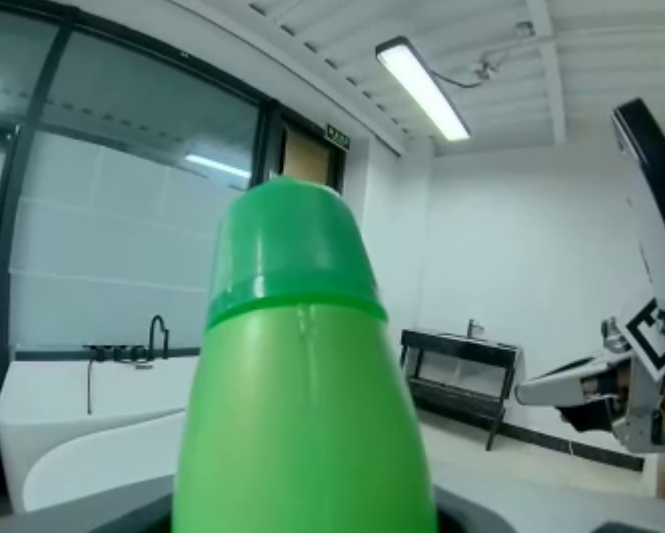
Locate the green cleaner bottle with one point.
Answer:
(302, 478)

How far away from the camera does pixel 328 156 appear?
2.821 meters

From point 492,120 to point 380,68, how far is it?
1174 mm

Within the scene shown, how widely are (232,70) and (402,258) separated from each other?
2251 millimetres

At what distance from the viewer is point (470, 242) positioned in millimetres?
2854

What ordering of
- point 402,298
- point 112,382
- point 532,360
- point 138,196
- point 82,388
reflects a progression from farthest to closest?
point 402,298, point 532,360, point 138,196, point 112,382, point 82,388

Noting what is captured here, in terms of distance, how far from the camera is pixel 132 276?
1537 mm

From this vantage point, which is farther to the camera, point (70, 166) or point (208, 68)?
point (208, 68)

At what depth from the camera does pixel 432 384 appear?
2649 millimetres

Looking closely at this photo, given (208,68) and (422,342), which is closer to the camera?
(208,68)

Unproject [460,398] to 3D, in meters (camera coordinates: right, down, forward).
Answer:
(1.124, 1.098, 2.383)

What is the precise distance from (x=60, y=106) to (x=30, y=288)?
1018 millimetres

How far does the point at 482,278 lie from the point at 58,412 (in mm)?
3134

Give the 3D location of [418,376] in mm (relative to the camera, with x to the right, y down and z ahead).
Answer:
(890, 1090, 2910)

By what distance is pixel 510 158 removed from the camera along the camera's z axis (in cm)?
271.5

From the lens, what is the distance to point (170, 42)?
157.6 cm

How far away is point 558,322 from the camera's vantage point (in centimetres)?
229.6

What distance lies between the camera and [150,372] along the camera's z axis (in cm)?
142.5
